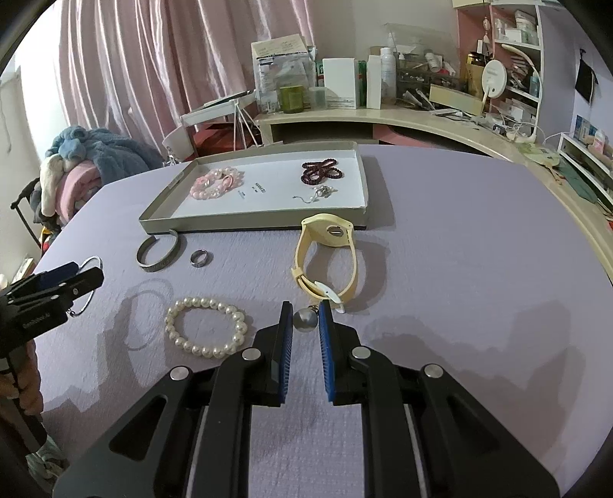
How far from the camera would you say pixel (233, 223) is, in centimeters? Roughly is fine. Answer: About 25 centimetres.
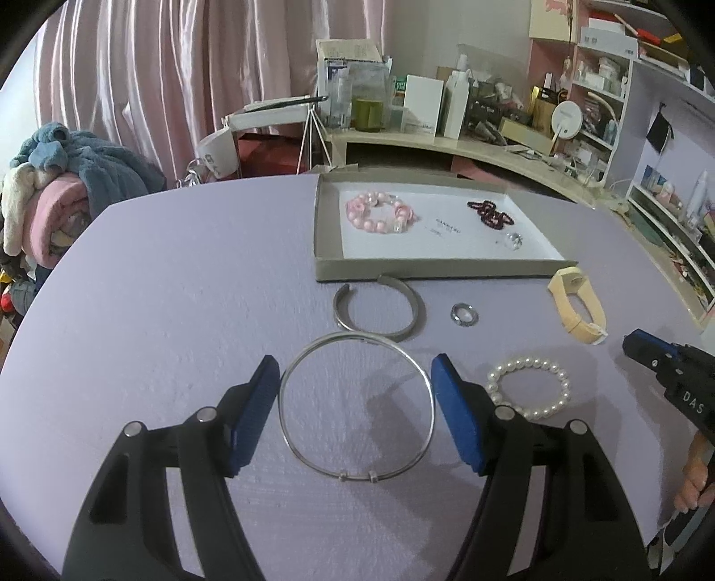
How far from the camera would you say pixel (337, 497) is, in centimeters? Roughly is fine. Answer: About 12 centimetres.
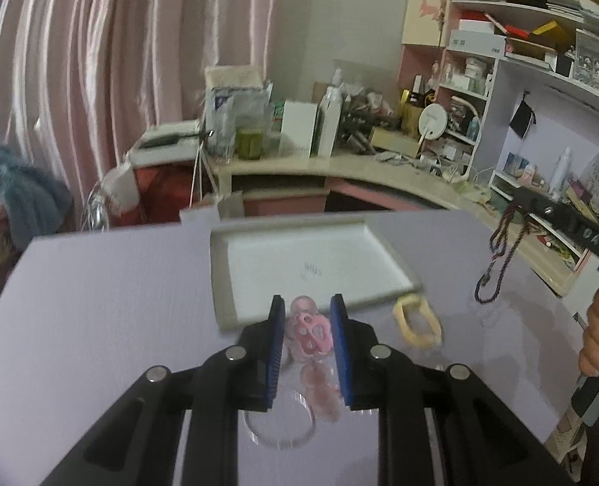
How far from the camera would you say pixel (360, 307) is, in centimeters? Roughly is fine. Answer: About 35 centimetres.
